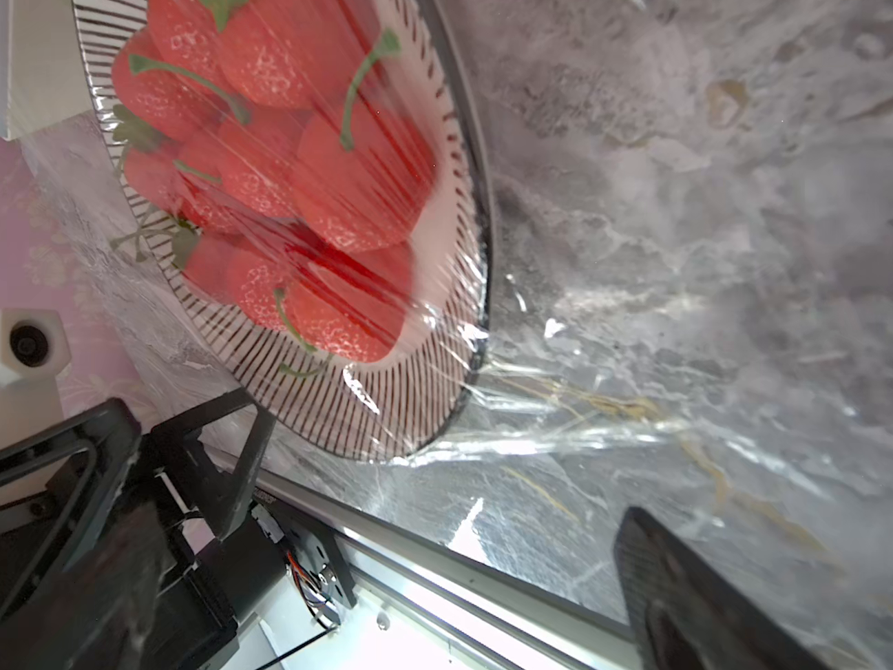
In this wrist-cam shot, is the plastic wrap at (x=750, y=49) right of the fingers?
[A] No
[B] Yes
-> B
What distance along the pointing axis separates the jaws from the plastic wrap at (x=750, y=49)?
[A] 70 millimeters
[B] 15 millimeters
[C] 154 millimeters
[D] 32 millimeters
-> D
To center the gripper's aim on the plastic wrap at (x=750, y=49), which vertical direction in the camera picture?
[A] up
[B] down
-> A
